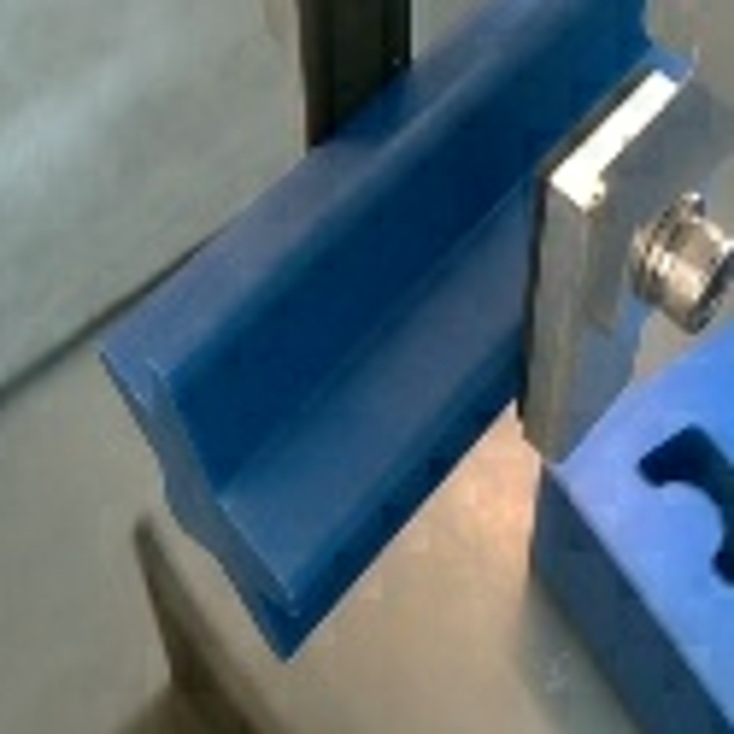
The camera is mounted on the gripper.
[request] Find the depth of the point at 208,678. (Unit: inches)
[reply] Around 11.6 in.
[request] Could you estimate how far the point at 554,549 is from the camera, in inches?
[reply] Around 13.6 in.
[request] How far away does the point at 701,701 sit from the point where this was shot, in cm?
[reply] Around 28.4 cm.
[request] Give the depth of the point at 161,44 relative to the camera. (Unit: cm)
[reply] Around 47.9 cm.
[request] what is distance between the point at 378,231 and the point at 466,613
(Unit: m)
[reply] Around 0.252 m.
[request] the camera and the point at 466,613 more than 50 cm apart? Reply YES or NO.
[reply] NO.
